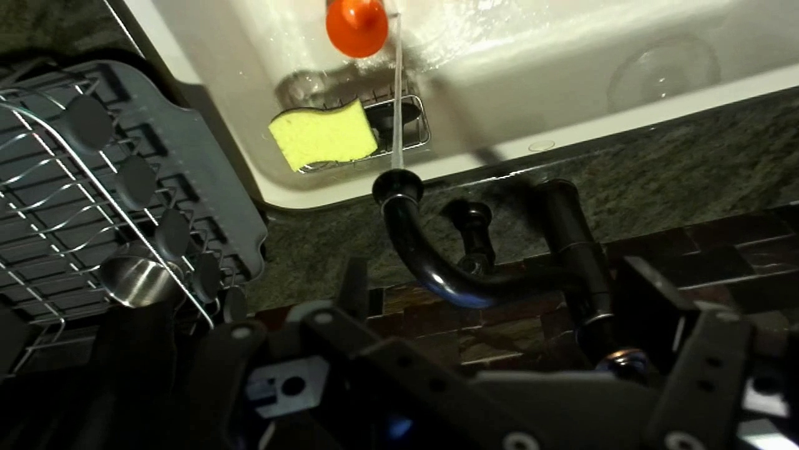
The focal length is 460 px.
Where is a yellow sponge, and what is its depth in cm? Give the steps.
Position in the image: (317, 135)
Opposite edges: (277, 143), (369, 126)
Size in pixels = sqrt((369 - 277)^2 + (143 - 126)^2) = 94 px
Physical size: about 11.6 cm
Distance from the camera = focal length * physical size / size in pixels = 460 * 11.6 / 94 = 56.8 cm
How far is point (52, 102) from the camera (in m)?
0.408
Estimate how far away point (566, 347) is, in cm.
49.8
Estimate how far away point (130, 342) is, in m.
0.521
